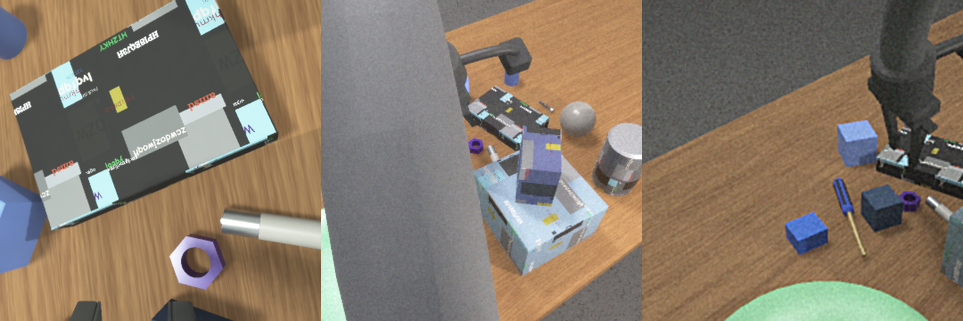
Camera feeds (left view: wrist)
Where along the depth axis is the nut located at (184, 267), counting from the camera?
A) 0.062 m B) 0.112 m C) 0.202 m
C
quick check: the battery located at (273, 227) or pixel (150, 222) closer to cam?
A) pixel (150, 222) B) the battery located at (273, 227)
B
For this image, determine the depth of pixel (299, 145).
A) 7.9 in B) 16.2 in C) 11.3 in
A
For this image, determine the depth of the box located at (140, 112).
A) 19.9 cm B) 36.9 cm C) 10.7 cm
A
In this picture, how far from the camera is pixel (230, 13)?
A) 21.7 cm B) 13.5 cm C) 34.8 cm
A
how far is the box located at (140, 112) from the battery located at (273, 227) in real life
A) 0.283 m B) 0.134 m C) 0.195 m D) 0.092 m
D
